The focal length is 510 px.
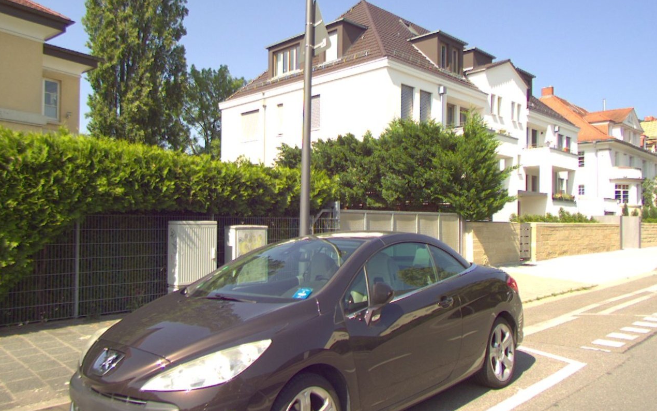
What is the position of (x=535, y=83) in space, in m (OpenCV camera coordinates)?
(13.60, -7.87, 36.39)

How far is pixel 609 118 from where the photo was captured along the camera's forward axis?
171 feet

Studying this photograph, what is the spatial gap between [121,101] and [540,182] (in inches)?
1330

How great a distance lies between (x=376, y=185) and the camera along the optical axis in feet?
54.6

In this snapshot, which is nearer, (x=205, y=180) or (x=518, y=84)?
(x=205, y=180)

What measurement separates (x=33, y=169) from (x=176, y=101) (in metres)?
43.5

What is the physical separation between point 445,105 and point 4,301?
896 inches

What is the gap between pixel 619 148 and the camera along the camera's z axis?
50258 mm

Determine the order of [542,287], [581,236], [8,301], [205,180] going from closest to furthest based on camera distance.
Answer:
[8,301] < [205,180] < [542,287] < [581,236]

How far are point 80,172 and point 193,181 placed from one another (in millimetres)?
1977

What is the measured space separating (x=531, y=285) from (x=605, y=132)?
42714 mm

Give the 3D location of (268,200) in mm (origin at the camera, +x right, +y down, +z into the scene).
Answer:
(-1150, -94, 9570)

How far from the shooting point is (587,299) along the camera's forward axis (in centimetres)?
1063

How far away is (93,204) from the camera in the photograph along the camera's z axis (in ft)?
22.1

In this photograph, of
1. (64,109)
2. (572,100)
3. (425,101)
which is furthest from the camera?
(572,100)

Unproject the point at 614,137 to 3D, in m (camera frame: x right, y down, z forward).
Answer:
(24.50, -5.67, 48.10)

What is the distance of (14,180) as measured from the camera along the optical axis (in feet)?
19.6

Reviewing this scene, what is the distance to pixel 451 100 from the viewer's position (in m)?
27.5

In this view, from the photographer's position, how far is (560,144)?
1455 inches

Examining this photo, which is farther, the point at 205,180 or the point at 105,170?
the point at 205,180

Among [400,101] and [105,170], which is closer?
[105,170]

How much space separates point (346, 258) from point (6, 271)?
181 inches

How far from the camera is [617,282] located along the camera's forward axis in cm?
1413
